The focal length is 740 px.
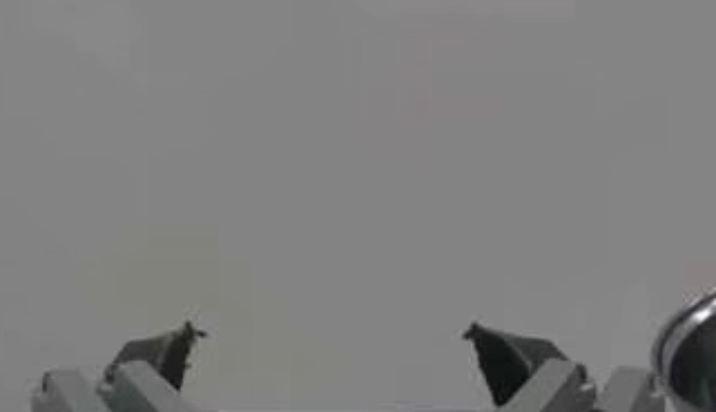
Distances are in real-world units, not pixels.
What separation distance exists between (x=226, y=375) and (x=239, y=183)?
166 millimetres

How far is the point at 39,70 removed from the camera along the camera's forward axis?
0.571 meters

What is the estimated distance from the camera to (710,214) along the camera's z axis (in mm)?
627

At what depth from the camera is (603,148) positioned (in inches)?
24.06

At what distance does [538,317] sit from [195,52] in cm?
35.9

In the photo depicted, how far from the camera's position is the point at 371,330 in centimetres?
62.7

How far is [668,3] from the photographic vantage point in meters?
0.594

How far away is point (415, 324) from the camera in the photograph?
0.628m

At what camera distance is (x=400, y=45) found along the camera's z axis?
58.6cm

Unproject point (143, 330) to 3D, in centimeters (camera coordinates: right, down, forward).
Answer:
(-18.2, 10.5, 61.3)

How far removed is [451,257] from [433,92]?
0.448ft

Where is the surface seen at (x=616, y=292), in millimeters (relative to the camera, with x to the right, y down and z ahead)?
(214, 72, 634)

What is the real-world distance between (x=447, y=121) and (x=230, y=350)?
0.263 m

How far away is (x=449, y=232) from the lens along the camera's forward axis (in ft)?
2.020

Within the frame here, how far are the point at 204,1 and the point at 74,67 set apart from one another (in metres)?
0.119

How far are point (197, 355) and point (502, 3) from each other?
0.383 m

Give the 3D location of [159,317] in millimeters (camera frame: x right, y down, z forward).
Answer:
(-168, 94, 612)

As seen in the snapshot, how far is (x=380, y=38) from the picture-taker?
0.584 meters
